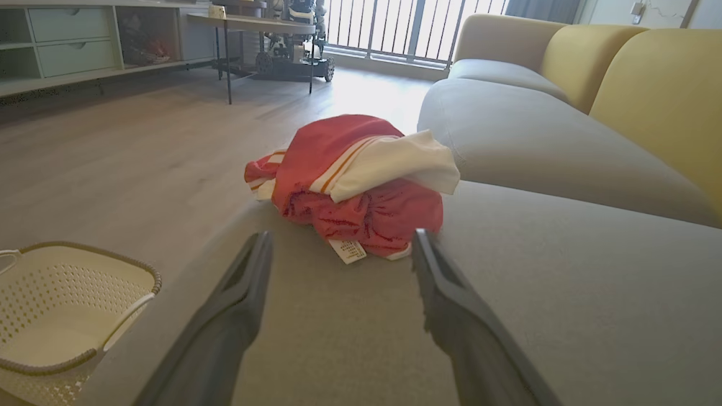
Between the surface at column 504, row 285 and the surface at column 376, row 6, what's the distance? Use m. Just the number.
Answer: 3.6
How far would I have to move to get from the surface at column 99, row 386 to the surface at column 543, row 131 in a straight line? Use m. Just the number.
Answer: 1.0
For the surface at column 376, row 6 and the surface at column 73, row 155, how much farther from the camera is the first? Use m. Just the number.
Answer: 2.1
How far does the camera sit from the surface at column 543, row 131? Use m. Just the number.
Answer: 0.9
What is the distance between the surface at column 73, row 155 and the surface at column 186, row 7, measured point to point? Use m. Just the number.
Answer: 1.3
